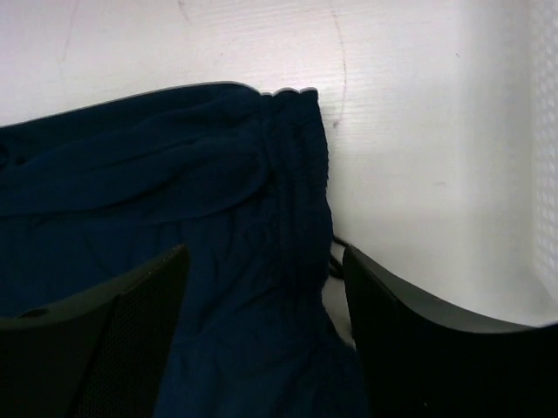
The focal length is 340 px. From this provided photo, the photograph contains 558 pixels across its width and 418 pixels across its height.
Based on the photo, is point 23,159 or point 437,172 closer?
point 437,172

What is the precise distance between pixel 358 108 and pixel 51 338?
0.26m

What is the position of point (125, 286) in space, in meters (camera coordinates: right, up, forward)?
(-0.044, -0.020, 0.097)

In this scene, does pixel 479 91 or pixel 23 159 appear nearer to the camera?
pixel 479 91

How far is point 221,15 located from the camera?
0.28 metres

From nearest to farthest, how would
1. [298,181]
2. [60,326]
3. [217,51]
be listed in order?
[60,326]
[298,181]
[217,51]

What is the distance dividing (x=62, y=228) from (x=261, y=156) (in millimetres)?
201

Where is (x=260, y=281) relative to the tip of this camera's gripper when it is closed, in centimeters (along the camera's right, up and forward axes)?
(-1.0, -4.0, 13.5)

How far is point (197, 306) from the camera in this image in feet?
0.95

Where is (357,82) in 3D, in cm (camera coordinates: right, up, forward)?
(6.3, 10.6, 27.4)

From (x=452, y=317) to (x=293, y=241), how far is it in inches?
7.55

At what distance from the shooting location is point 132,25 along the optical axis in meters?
0.29

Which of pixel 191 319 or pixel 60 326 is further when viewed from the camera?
pixel 191 319

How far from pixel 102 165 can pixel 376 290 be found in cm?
27.5

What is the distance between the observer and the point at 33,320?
6.8 cm

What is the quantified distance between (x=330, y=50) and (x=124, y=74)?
7.14 inches

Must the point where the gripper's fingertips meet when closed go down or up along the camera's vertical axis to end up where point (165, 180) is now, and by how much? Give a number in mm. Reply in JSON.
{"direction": "up", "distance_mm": 44}

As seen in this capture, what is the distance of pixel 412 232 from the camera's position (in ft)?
0.93

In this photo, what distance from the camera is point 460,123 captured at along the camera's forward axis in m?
0.27

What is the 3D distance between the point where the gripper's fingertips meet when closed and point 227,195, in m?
0.14

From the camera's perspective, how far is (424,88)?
26.7cm

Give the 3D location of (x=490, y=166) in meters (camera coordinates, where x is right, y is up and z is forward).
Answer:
(0.167, 0.038, 0.267)

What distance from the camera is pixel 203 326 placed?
11.66 inches

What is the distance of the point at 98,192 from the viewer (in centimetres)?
29.1

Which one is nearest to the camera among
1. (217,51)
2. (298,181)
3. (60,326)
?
(60,326)

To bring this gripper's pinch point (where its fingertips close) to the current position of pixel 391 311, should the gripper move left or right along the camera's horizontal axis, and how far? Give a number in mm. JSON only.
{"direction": "right", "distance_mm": 35}

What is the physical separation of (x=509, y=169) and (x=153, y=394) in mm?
287
